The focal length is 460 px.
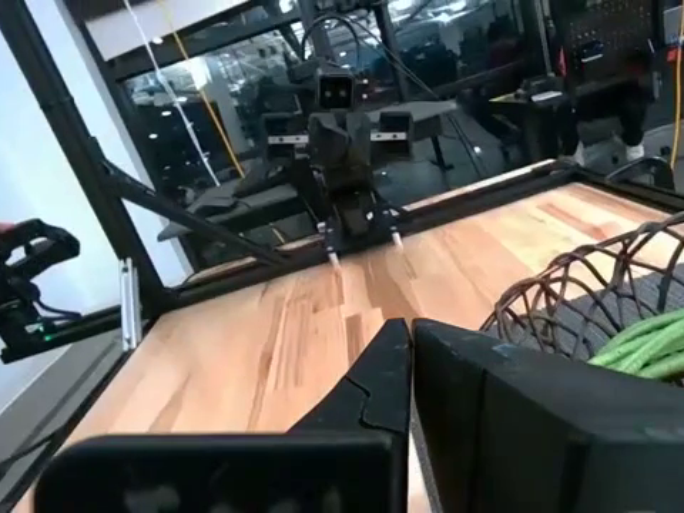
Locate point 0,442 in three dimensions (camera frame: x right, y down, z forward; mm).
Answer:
(-1653, 903, 2313)

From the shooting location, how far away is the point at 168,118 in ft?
11.31

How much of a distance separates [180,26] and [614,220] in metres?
3.41

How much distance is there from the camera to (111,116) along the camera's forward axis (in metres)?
3.31

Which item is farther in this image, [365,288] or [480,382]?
[365,288]

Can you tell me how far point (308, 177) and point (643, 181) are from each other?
689 mm

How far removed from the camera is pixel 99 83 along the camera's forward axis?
3260mm

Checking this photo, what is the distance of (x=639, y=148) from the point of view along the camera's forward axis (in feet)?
9.86

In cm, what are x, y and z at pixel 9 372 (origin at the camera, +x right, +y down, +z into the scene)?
(-190.0, 66.5, 272.5)

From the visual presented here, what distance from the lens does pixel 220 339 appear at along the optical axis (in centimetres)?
60.7

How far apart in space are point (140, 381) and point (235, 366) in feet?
0.44

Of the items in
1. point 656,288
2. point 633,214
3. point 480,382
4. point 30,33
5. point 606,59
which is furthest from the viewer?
point 606,59

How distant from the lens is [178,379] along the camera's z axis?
544 mm

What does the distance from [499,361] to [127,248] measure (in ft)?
2.50

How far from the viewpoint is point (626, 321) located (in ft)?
1.22

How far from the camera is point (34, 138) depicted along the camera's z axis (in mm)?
2708

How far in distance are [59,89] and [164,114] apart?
3017 millimetres

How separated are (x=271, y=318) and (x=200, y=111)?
317.4cm

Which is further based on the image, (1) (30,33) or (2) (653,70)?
(2) (653,70)

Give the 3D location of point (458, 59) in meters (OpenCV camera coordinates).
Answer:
(0.882, -1.494, 3.444)

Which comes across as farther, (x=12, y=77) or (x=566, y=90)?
(x=12, y=77)

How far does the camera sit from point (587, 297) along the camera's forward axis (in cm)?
42.3

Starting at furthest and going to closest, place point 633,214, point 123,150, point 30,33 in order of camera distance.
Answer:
1. point 123,150
2. point 30,33
3. point 633,214
